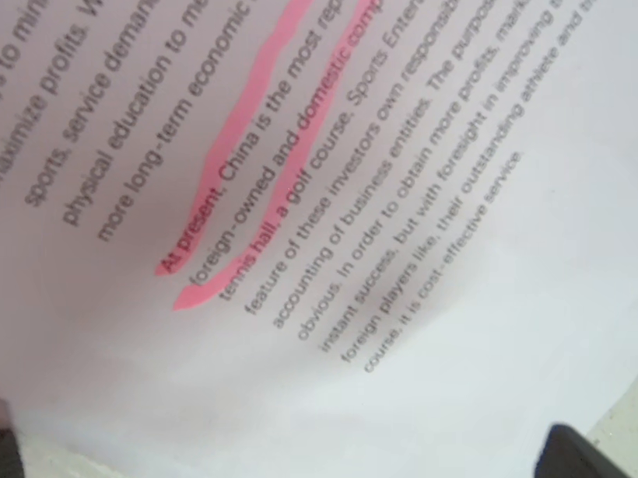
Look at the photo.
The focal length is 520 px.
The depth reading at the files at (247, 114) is four inches.
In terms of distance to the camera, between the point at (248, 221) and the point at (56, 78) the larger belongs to the point at (248, 221).
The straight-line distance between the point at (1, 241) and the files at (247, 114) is two inches.
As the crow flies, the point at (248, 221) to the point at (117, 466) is two inches.
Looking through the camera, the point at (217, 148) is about four inches away.
